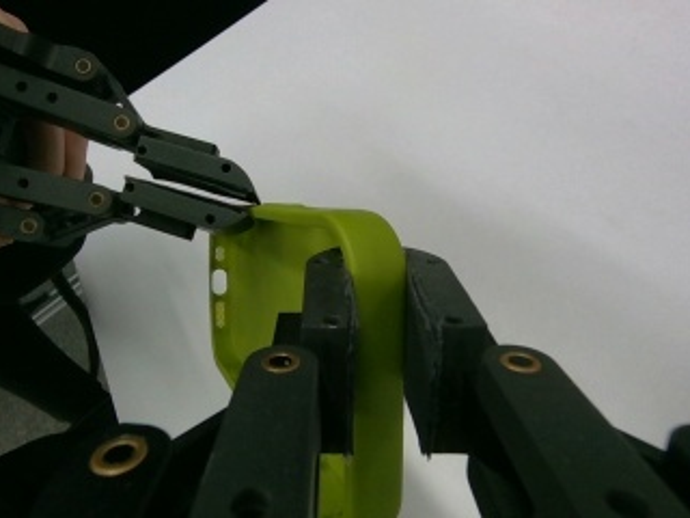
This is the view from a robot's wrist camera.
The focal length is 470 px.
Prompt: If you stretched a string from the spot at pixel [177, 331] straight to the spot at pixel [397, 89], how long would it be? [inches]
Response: Approximately 9.4 inches.

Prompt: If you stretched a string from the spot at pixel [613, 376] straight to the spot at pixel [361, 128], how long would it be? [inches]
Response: Approximately 9.1 inches.

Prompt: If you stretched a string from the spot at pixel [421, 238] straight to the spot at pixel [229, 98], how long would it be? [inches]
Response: Approximately 10.1 inches.

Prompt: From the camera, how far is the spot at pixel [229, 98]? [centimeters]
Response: 43.2 centimeters.

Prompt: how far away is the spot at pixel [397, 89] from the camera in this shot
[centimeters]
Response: 35.9 centimeters, roughly.

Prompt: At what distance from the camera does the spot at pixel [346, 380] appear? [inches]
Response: It's 3.0 inches away.

